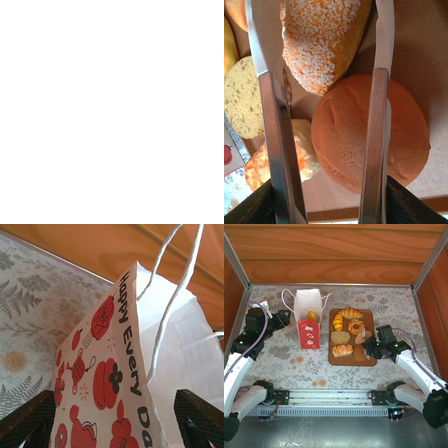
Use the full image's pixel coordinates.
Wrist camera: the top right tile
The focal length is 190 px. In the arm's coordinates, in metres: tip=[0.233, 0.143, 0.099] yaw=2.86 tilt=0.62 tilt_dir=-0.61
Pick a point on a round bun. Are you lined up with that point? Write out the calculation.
Round bun: pixel (405, 144)
Spot straight below the gripper: (330, 185)
Gap right in the image ≈ 0.025 m
Gap up in the image ≈ 0.011 m
Image right, in the arm's axes = (cos(yaw), sin(yaw)) = (cos(2.86), sin(2.86)) = (-0.961, 0.278)
Image up, in the arm's axes = (-sin(yaw), cos(yaw)) = (-0.278, -0.961)
Move = gap right * image right + gap up * image up = 0.025 * (-0.961, 0.278) + 0.011 * (-0.278, -0.961) = (-0.027, -0.004) m
New position = tip + move = (0.233, 0.143) + (-0.027, -0.004) = (0.206, 0.139) m
Distance to move = sqrt((-0.027)^2 + (-0.004)^2) = 0.027 m
Lined up (within 0.02 m)? 0.027 >= 0.02, so no
